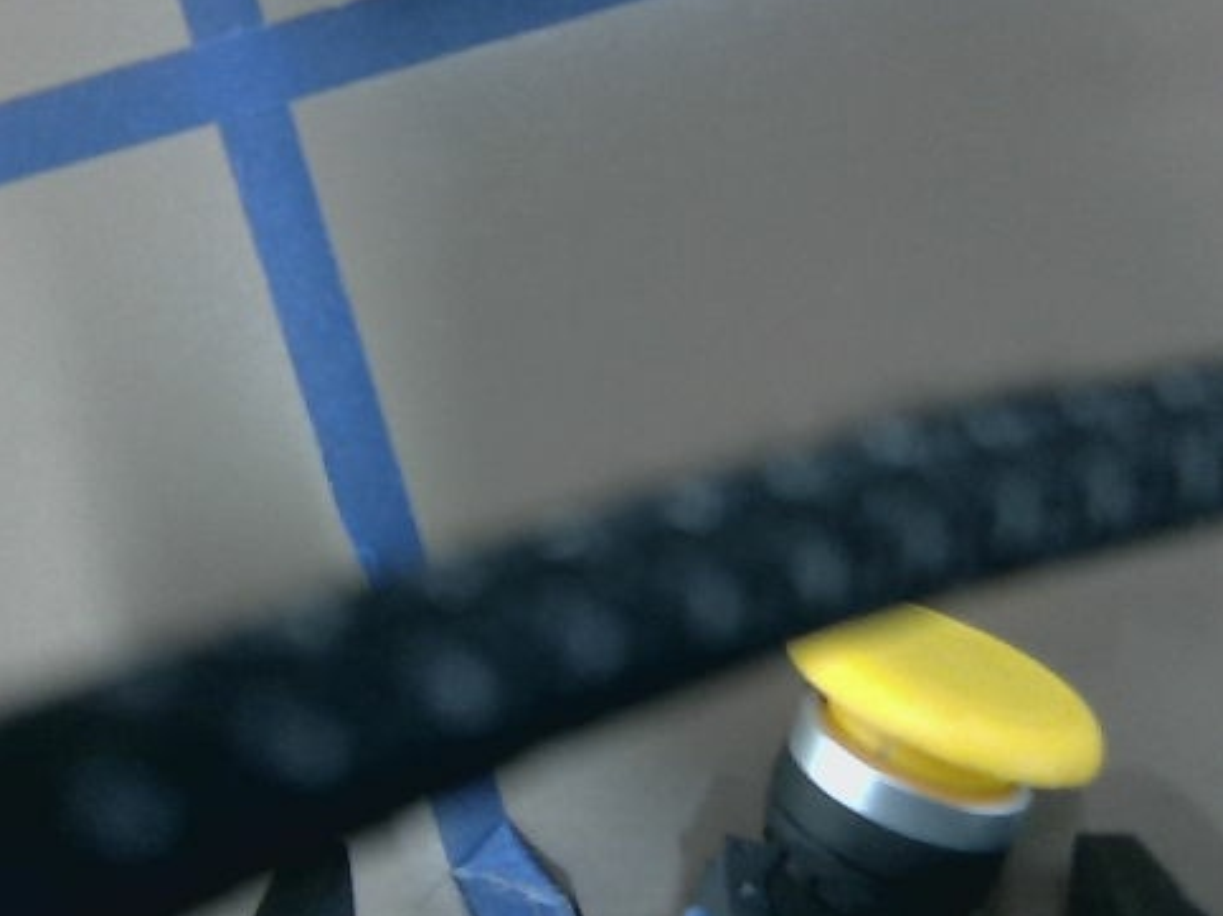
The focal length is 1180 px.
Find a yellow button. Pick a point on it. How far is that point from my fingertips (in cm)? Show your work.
Where the fingertips would meet: at (702, 868), depth: about 16.0 cm
Yellow button: at (945, 706), depth: about 13.4 cm
Forward = object depth - fingertip depth = 13.4 - 16.0 = -2.6 cm
Right of the fingertips: about 2.5 cm
Down from the fingertips: about -2.8 cm
Straight-line distance = sqrt(forward^2 + right^2 + down^2) = sqrt((-2.6)^2 + 2.5^2 + (-2.8)^2) = 4.6 cm
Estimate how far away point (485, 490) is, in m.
0.163
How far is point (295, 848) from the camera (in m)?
0.165
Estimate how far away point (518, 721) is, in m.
0.166
